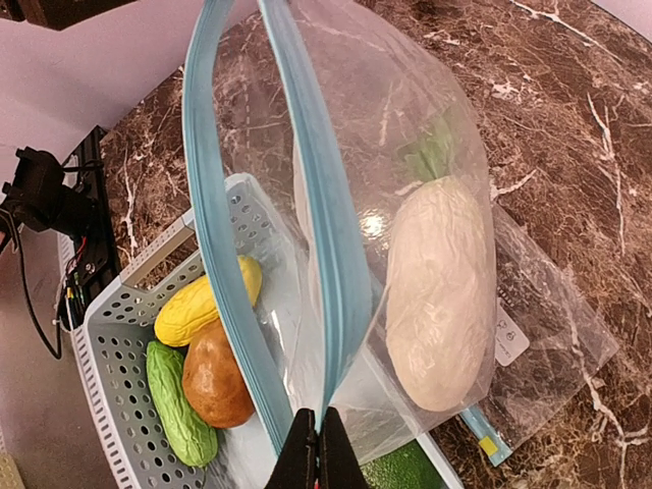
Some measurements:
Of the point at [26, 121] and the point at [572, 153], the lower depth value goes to the point at [572, 153].
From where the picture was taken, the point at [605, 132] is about 0.24 m away.
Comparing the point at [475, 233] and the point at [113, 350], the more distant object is the point at [113, 350].
